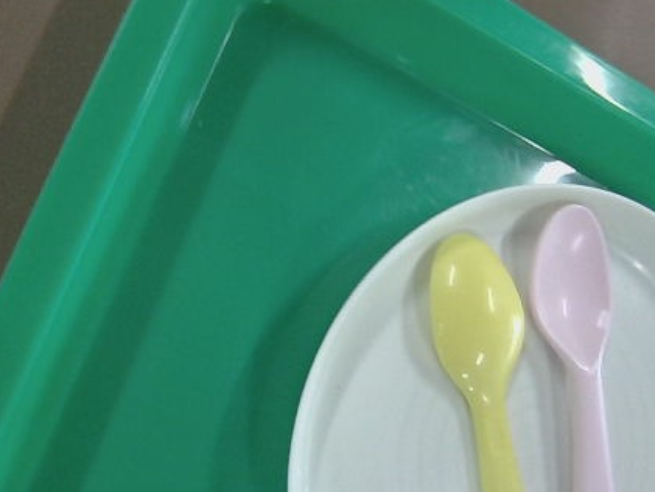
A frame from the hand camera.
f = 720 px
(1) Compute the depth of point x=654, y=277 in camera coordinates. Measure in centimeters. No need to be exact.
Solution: 26 centimeters.
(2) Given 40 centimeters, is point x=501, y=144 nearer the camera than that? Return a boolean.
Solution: True
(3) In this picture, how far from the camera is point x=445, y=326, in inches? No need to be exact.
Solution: 9 inches.
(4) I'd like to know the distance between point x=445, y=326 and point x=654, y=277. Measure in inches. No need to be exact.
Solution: 4 inches.
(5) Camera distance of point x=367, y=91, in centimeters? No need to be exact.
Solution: 24 centimeters.
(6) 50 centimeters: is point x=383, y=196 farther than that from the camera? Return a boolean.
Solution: False
